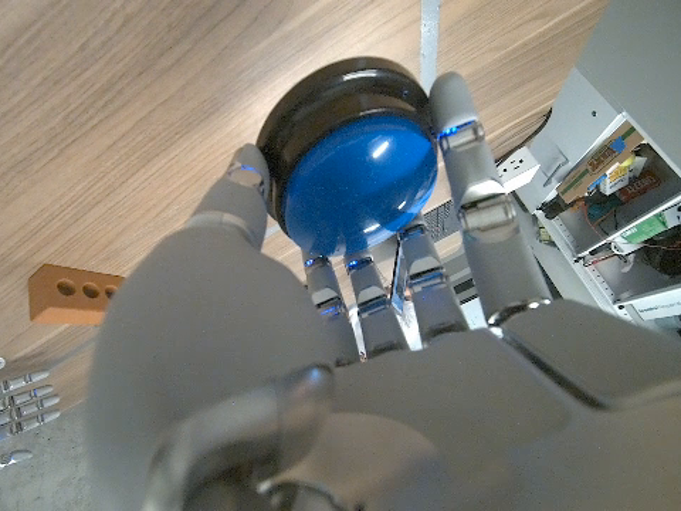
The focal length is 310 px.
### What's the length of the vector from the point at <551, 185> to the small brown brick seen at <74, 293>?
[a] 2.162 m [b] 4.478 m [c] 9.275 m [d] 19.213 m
[a] 2.162 m

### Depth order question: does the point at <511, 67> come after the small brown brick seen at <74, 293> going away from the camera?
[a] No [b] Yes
[b] Yes

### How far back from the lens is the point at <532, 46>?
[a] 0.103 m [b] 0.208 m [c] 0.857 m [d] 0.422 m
[d] 0.422 m

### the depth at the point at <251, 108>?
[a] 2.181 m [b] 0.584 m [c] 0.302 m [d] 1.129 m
[c] 0.302 m

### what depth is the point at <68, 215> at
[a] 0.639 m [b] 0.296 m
[b] 0.296 m

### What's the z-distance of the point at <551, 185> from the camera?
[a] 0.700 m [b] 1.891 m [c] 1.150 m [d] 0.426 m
[b] 1.891 m

